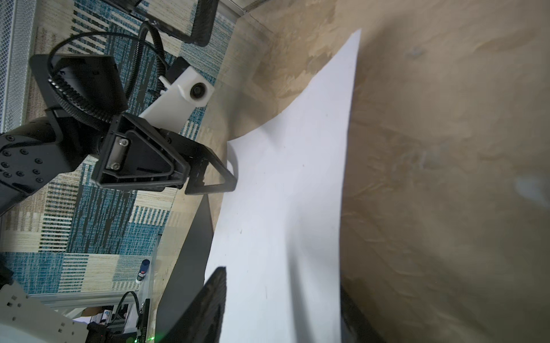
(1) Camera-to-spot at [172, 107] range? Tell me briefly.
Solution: Approximately 9.1in.
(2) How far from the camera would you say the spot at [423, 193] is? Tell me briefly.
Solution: It's about 3.1in away.
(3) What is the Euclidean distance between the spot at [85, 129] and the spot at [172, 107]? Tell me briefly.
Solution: Close to 4.8in.
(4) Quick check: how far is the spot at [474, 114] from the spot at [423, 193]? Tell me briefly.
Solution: They're about 1.3in apart.
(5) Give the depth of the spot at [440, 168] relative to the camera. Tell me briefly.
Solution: Depth: 3.0in.
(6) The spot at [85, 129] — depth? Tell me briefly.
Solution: About 9.7in.
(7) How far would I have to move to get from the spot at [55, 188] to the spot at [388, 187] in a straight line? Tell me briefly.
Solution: Just about 32.0in.
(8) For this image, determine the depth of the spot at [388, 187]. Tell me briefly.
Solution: Looks like 3.6in.
